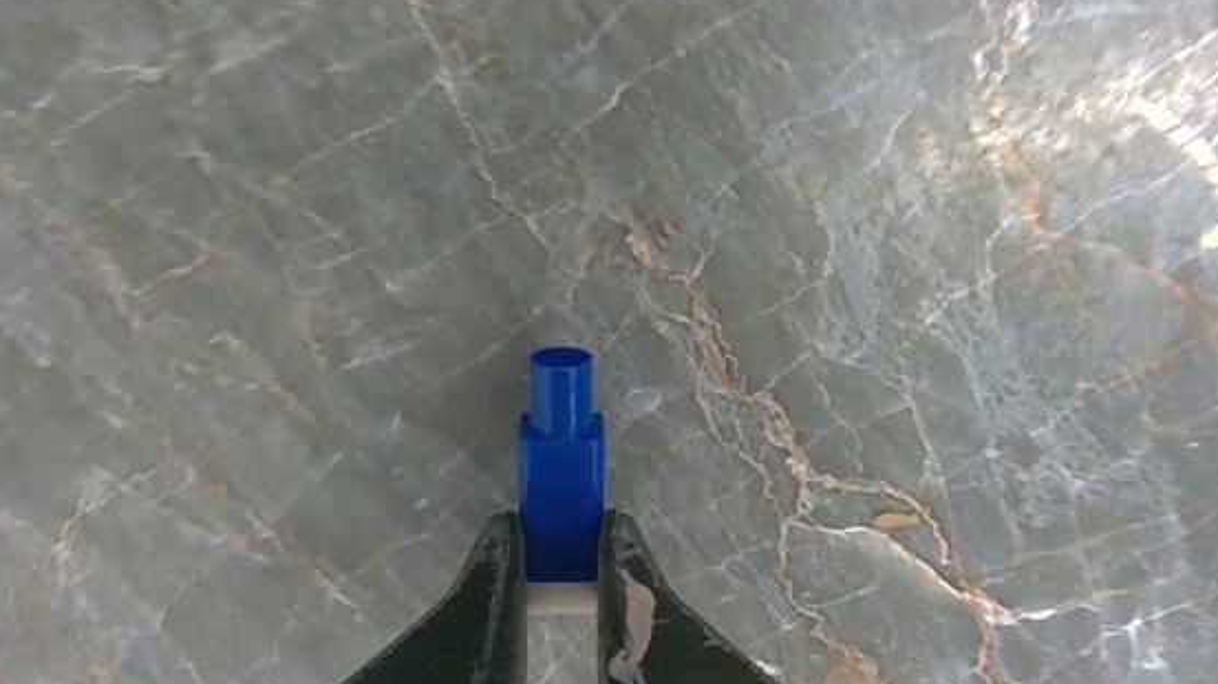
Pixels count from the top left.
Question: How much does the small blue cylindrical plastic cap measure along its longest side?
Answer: 3.5 cm.

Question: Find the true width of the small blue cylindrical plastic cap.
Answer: 1.2 cm.

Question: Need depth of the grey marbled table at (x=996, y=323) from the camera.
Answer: 13.2 cm.

